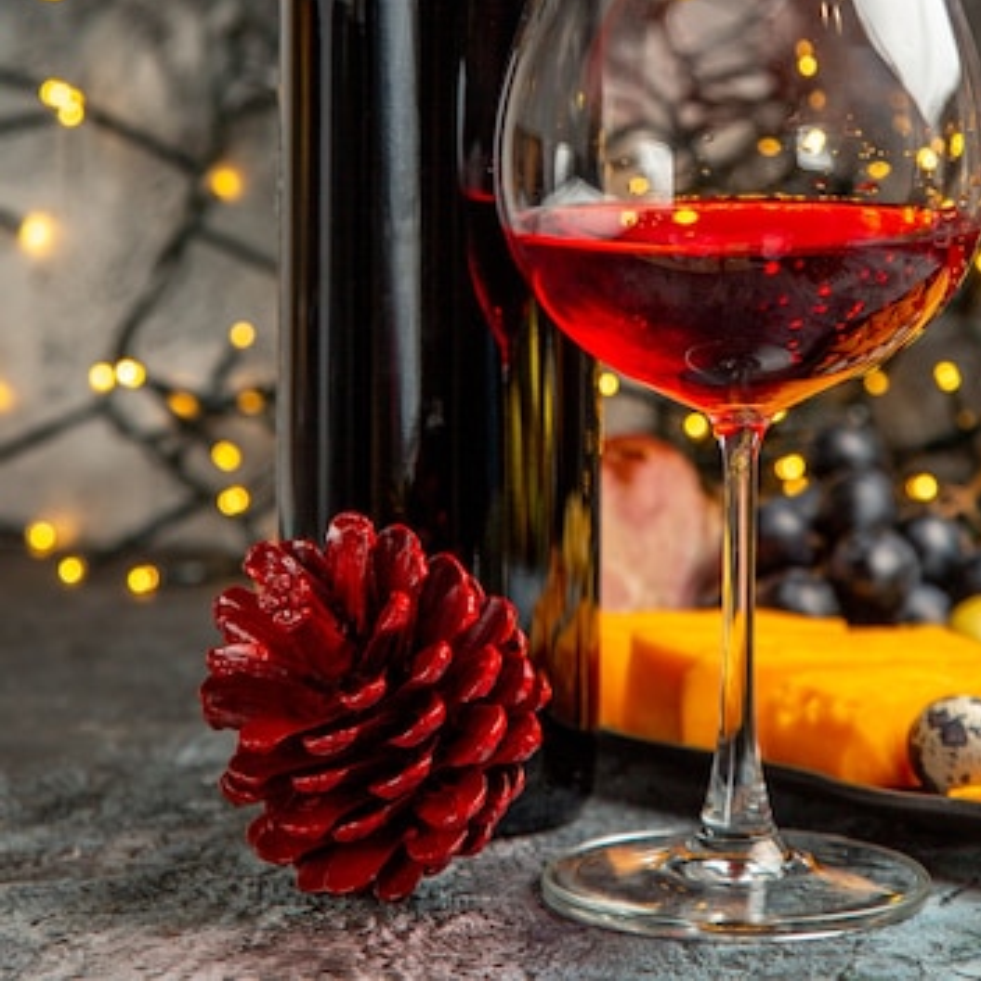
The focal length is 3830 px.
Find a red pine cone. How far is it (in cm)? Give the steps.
Location: (369, 706)
Opposite edges: (333, 522), (408, 893)
Apparent size = √((408 − 333)² + (893 − 522)²) = 379 px
True size ≈ 8.1 cm
Distance from the camera = focal length × true size ÷ apparent size = 3830 × 8.1 ÷ 379 = 81.9 cm
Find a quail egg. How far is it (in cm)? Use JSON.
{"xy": [968, 742], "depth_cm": 87.9}
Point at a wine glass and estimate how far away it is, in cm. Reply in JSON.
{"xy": [739, 282], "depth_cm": 79.4}
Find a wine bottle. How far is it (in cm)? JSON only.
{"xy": [425, 124], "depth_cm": 86.3}
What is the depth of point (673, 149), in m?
0.809
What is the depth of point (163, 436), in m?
1.296
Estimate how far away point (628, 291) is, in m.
0.801
